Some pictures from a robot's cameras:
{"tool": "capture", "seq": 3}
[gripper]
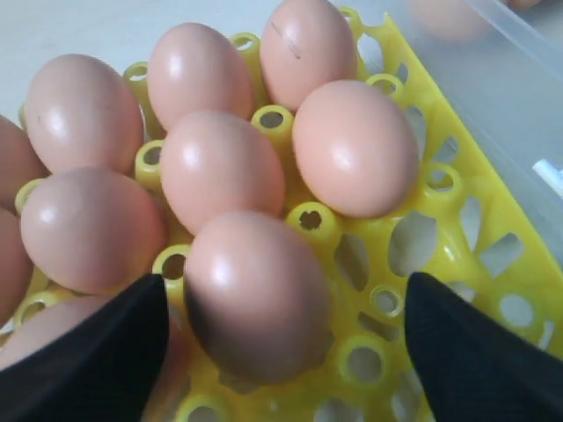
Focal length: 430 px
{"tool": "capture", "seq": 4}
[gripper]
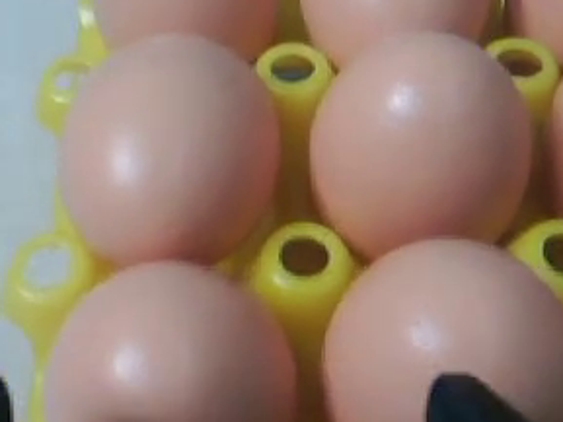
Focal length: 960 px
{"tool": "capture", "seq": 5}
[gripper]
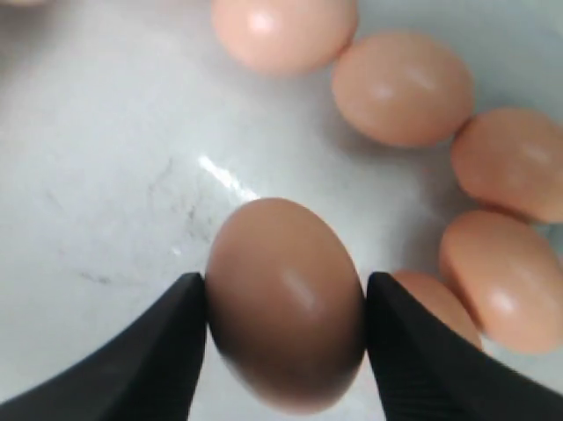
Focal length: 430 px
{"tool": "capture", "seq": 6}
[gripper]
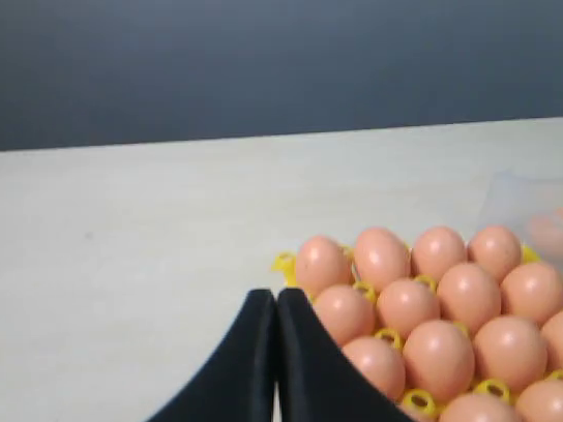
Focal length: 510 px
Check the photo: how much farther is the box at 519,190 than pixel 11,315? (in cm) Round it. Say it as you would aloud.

Nine centimetres.

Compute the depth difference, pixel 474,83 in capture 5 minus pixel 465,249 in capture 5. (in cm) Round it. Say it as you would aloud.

Six centimetres.

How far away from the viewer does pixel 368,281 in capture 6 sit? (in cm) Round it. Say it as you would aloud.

Thirty-eight centimetres.

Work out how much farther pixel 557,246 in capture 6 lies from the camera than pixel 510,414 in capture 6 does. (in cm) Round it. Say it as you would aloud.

Nineteen centimetres.

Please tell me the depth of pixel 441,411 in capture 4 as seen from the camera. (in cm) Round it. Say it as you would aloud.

Eleven centimetres.

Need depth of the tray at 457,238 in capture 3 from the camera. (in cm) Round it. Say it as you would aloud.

Fifteen centimetres.

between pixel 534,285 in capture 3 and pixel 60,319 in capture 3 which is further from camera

Pixel 534,285 in capture 3.

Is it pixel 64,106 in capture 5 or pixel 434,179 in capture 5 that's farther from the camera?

Pixel 434,179 in capture 5.

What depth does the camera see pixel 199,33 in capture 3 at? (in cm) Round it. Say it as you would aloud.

Sixteen centimetres.

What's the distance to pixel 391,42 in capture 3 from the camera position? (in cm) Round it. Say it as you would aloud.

Twenty-one centimetres.

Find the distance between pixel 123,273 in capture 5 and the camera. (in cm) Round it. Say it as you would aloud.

Eighteen centimetres.

